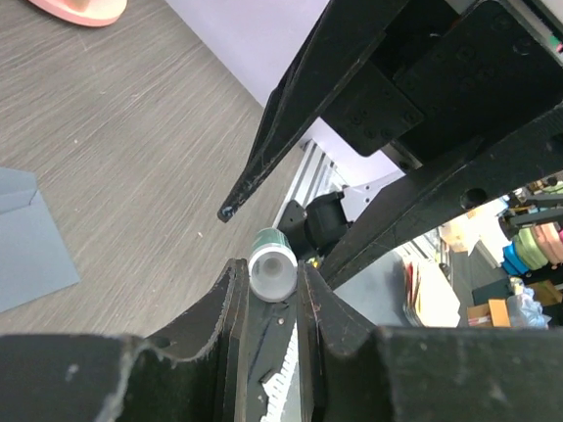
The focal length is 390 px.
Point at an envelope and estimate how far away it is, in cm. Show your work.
Pixel: (6, 242)
Edge pixels: (23, 171), (23, 303)
Size in the image = 303 - 171 = 132 px
Physical size ~ 13.6 cm
Distance = focal length * physical size / size in the image = 390 * 13.6 / 132 = 40.2 cm
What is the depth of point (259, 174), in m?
0.157
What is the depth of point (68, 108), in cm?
47.3
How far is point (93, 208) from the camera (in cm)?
44.4
